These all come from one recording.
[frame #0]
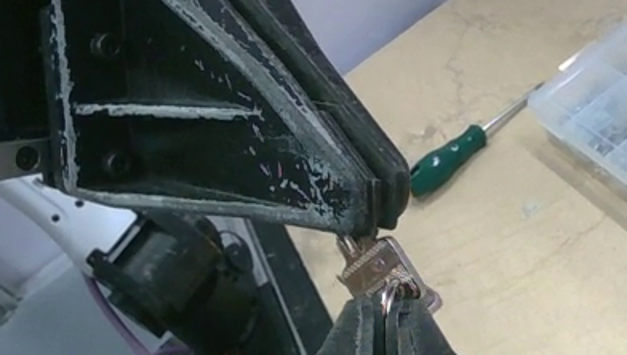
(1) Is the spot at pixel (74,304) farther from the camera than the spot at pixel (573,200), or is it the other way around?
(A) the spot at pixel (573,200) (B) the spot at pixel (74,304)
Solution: B
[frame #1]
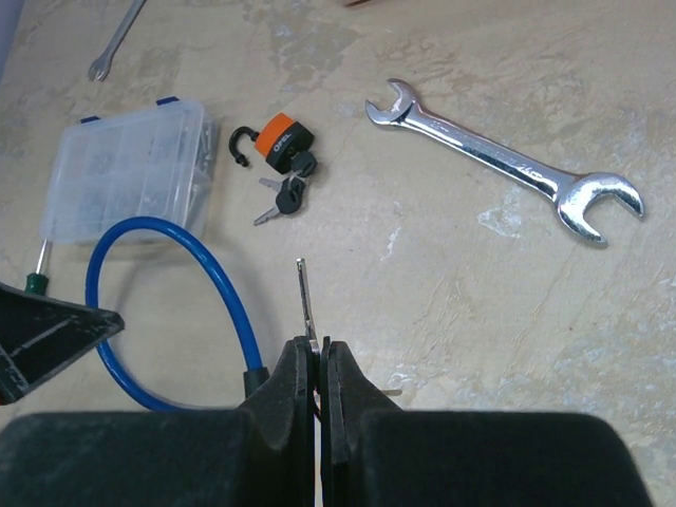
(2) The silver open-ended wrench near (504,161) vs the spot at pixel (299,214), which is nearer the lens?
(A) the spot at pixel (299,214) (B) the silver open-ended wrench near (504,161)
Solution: B
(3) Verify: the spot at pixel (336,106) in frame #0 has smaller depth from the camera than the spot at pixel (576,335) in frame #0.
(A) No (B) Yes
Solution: B
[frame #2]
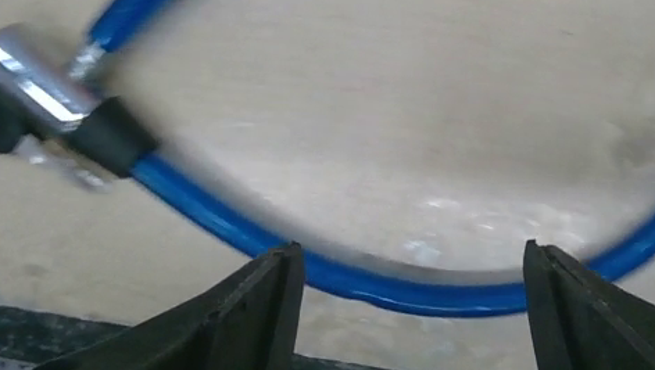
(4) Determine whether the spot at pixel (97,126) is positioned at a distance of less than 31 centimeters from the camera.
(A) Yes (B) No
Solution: A
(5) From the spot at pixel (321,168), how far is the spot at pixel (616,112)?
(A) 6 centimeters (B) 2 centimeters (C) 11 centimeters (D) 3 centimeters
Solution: C
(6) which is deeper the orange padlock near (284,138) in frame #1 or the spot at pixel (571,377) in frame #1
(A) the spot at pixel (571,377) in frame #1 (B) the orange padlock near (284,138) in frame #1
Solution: B
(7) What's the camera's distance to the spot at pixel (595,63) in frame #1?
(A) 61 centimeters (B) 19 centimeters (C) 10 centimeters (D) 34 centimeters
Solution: D
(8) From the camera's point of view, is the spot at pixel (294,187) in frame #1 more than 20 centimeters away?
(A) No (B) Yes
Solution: B
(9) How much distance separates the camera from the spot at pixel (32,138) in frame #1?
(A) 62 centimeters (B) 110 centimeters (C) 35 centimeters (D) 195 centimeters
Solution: A
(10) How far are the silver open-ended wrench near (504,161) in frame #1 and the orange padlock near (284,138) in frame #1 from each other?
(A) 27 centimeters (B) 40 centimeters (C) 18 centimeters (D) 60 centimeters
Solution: C
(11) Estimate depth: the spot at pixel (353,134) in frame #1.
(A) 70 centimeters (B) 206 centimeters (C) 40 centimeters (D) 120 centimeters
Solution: C
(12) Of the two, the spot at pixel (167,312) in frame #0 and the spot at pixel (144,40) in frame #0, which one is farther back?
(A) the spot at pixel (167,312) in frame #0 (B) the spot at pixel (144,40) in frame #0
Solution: A
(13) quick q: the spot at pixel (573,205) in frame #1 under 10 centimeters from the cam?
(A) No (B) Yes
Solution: A
